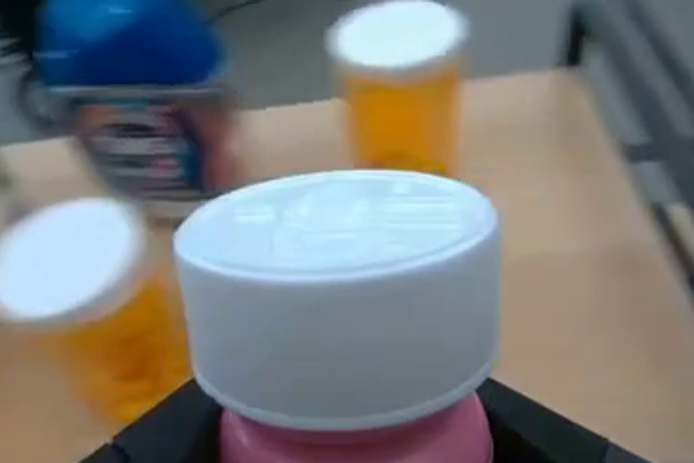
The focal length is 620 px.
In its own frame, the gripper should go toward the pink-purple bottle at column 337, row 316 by 5 millimetres left and 30 millimetres up.
